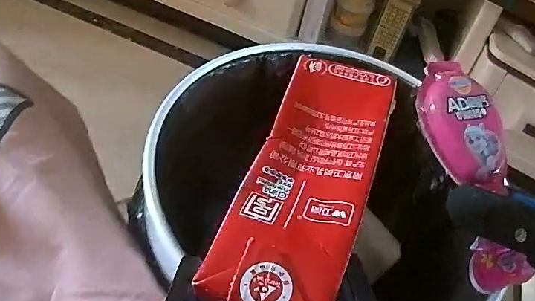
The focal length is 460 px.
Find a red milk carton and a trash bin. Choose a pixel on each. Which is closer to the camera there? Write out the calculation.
Red milk carton: pixel (269, 278), depth ~ 10.3 cm
Trash bin: pixel (207, 134), depth ~ 26.3 cm
Compare the depths: 10.3 < 26.3
Closer to the camera: red milk carton
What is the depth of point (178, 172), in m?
0.234
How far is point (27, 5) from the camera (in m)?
1.107
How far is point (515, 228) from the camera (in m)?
0.147
